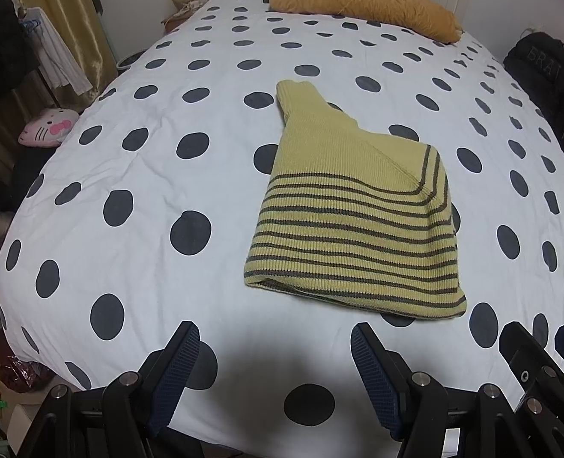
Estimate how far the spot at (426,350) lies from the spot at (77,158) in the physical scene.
28.0in

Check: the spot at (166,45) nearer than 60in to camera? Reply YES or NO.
YES

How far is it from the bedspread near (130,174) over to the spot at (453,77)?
36.4in

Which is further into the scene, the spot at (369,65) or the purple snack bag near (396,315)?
Not found

